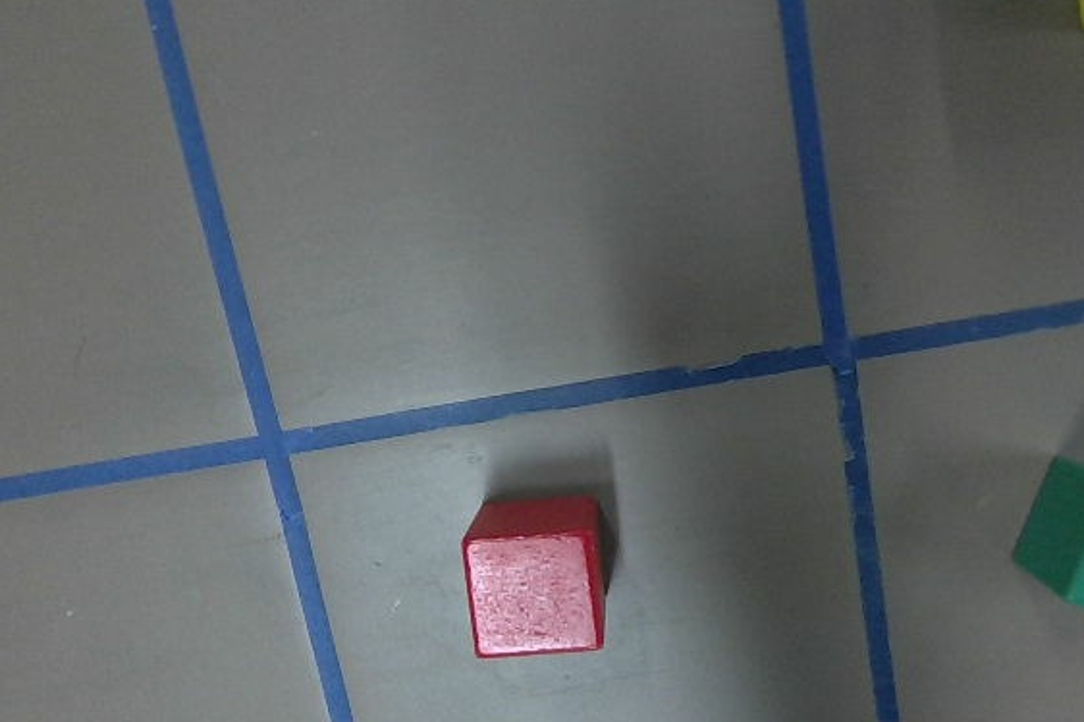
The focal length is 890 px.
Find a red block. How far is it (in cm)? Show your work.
Position in the image: (533, 570)
Edges: (529, 501), (539, 651)
Size in pixels = √((539 - 529)² + (651 - 501)²) = 150 px
Real size ≈ 6.1 cm
Depth = focal length × real size / size in pixels = 890 × 6.1 / 150 = 36.2 cm
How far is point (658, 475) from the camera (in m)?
0.38
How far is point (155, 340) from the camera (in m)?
0.36
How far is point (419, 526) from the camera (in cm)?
38.0
